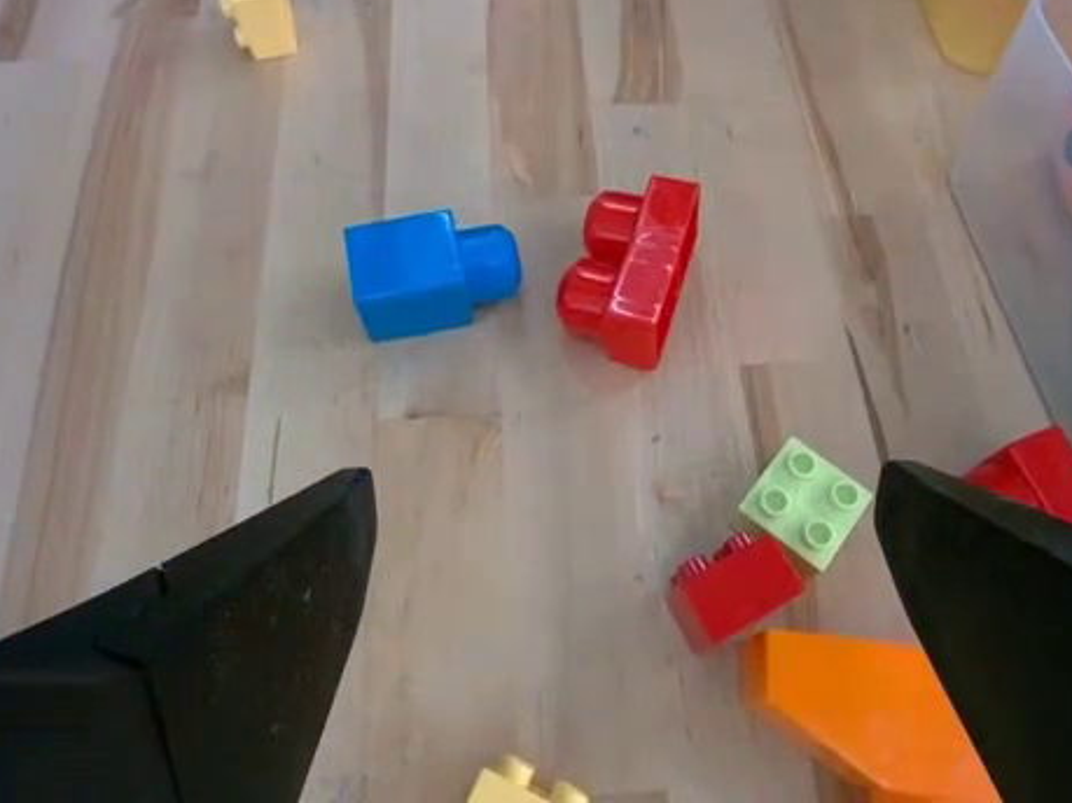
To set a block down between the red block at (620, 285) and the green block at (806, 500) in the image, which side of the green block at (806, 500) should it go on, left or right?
left
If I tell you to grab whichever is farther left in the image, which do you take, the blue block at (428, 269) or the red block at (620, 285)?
the blue block
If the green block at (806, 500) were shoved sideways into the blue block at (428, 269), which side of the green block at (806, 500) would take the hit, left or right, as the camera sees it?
left
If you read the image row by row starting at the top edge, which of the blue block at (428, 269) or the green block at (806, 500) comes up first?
the blue block
